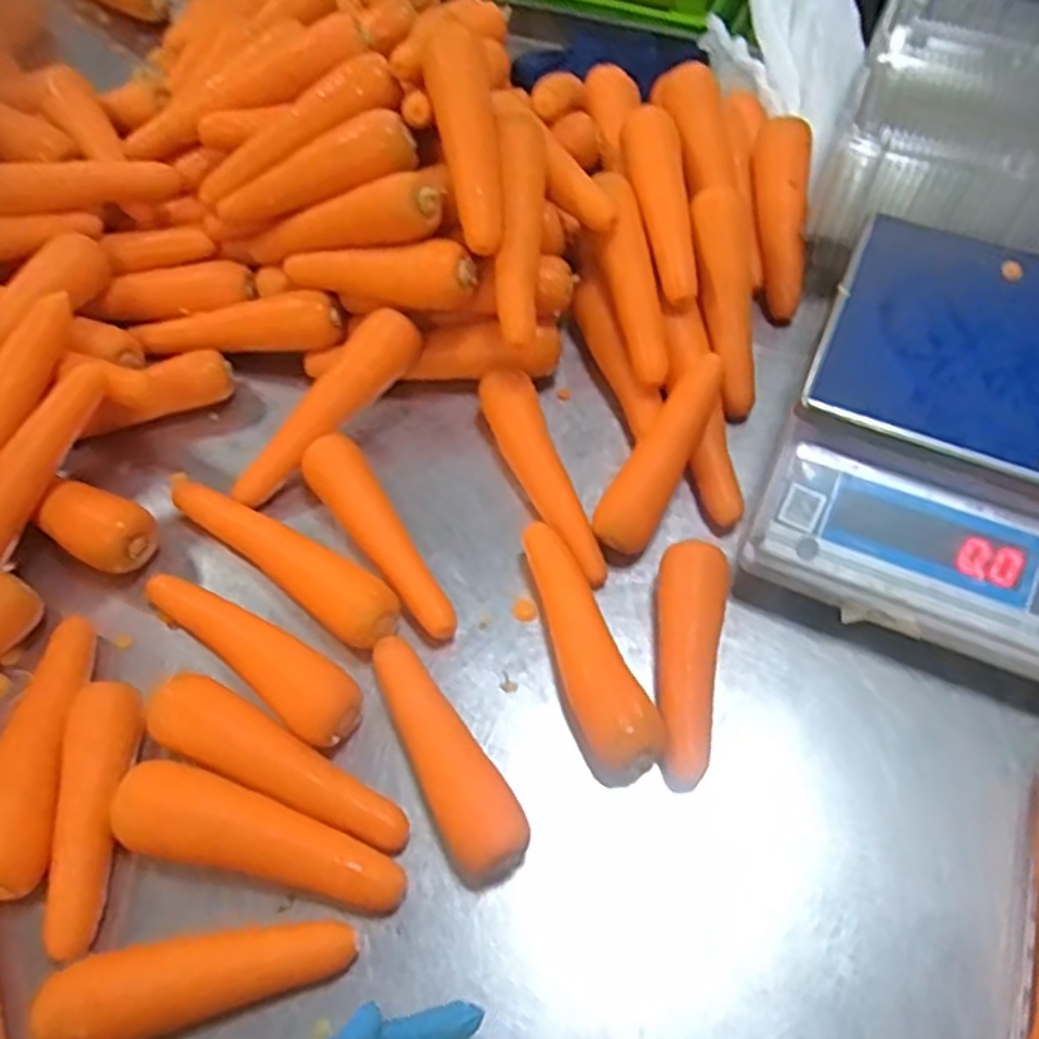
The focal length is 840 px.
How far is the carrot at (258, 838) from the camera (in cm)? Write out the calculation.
Opposite edges: (114, 795), (406, 879)
Physical span: about 17.8 cm
Span in pixels = sqrt((406 - 114)^2 + (879 - 795)^2) = 304 px
Distance = focal length * physical span / span in pixels = 840 * 17.8 / 304 = 49.2 cm
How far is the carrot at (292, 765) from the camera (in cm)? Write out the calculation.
Opposite edges: (150, 697), (409, 829)
Physical span: about 17.9 cm
Span in pixels = sqrt((409 - 150)^2 + (829 - 697)^2) = 291 px
Distance = focal length * physical span / span in pixels = 840 * 17.9 / 291 = 51.7 cm
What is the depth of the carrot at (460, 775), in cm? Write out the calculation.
Opposite edges: (386, 637), (505, 875)
Physical span: about 16.6 cm
Span in pixels = sqrt((505 - 386)^2 + (875 - 637)^2) = 266 px
Distance = focal length * physical span / span in pixels = 840 * 16.6 / 266 = 52.4 cm
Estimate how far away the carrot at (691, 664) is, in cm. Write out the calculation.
Opposite edges: (690, 539), (690, 790)
Physical span: about 16.6 cm
Span in pixels = 790 - 539 = 251 px
Distance = focal length * physical span / span in pixels = 840 * 16.6 / 251 = 55.6 cm
